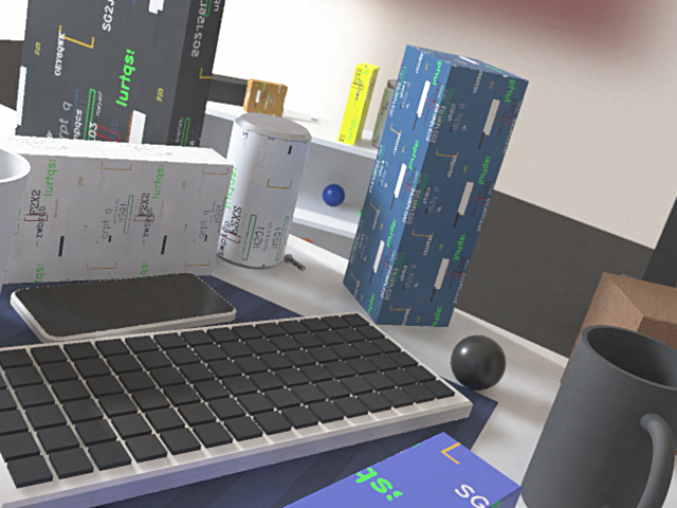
(1) Which one is closer to the lens, the can at (262, 188) or the phone at (121, 307), in this image?
Solution: The phone.
(2) Which one is closer to the lens, point (347, 216) or the box at (114, 210), in this image?
Solution: The box at (114, 210).
(3) Which one is closer to the lens, point (26, 256) or point (313, 450), in this image?
Solution: Point (313, 450).
(4) Which one is closer to the lens, point (415, 456) or point (426, 358), in this image?
Solution: Point (415, 456).
